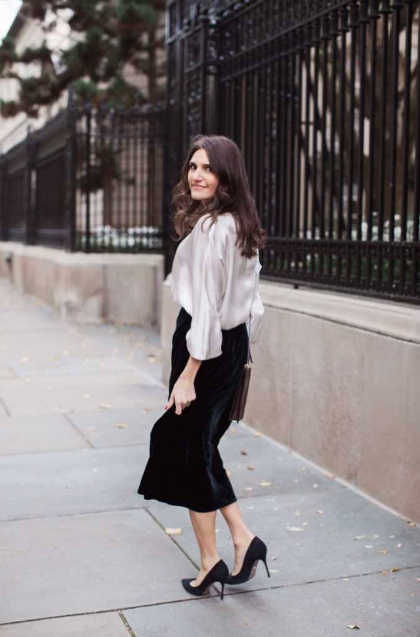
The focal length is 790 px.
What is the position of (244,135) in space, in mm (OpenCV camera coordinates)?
(291, -1545, 6703)

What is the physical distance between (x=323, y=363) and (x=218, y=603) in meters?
2.10

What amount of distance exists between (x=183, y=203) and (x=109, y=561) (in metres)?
1.74

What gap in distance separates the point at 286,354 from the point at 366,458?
3.97 ft

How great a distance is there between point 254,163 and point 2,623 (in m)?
4.34

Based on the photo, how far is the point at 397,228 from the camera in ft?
20.7

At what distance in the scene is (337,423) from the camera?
198 inches

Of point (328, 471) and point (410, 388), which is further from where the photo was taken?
point (328, 471)

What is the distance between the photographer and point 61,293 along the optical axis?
12.6 metres

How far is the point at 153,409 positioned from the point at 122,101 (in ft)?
48.5

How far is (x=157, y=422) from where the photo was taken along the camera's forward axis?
3406 mm

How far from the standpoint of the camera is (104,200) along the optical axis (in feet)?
57.8

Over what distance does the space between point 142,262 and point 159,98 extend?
34.8 ft

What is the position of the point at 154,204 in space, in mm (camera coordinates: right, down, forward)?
(-865, -1764, 12352)

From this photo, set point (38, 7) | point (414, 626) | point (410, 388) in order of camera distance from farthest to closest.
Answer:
point (38, 7) > point (410, 388) > point (414, 626)

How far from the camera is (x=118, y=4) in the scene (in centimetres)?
2175

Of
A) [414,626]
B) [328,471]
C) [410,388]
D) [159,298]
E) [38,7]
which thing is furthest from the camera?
[38,7]

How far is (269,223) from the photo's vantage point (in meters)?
6.33

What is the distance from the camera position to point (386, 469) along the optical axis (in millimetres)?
4484

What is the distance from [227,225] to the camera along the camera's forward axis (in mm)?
3201

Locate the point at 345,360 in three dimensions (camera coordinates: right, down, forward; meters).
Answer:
(0.84, 0.26, 4.90)

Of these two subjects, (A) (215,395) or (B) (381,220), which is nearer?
(A) (215,395)

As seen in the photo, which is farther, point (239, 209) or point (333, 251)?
point (333, 251)
